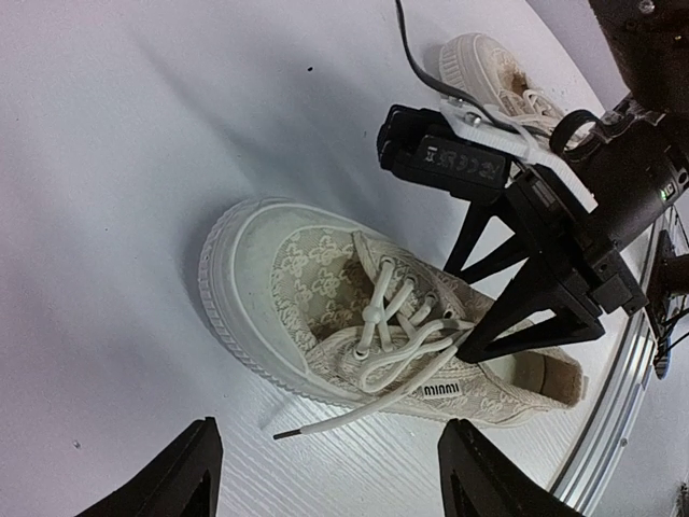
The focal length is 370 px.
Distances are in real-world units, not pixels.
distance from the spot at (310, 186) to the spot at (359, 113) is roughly 8 cm
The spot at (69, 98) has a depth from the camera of 18 cm.
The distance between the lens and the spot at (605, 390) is 32 cm.
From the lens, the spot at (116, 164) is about 19 cm away.
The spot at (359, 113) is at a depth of 26 cm.
